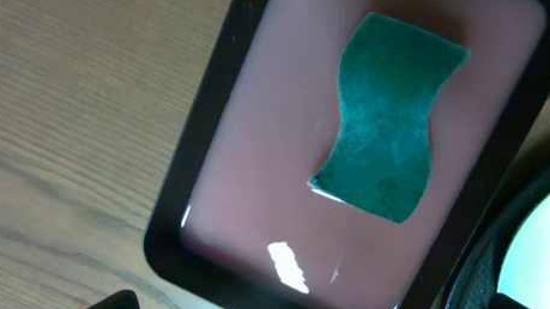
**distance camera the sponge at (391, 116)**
~23.2 centimetres

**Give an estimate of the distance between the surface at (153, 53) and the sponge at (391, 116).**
~17.6 centimetres

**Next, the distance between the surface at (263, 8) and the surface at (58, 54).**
~16.2 centimetres

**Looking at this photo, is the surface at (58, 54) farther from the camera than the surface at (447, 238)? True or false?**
True

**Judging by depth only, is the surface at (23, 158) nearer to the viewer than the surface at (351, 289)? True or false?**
False

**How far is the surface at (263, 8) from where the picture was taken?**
~26.9 centimetres

